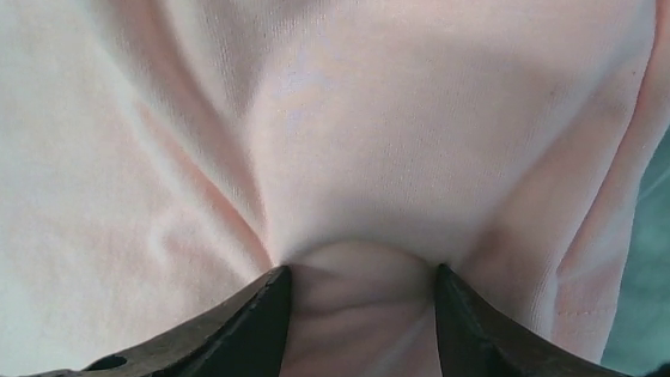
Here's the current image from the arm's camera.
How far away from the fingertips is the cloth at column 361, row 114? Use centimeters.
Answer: 5.2 cm
